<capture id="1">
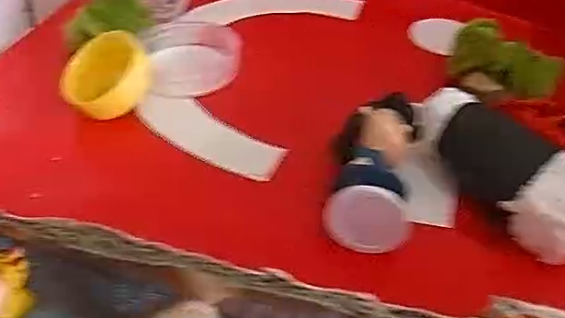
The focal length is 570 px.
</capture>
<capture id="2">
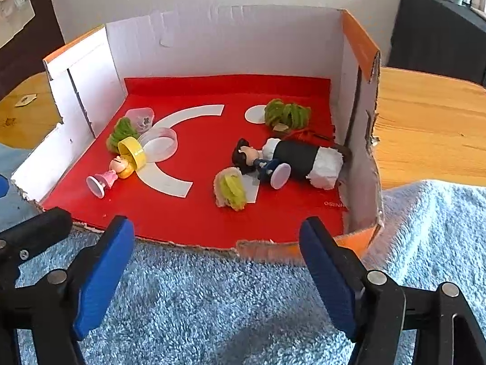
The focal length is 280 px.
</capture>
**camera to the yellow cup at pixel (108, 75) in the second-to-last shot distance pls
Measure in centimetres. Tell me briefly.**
Close to 18.6 cm.

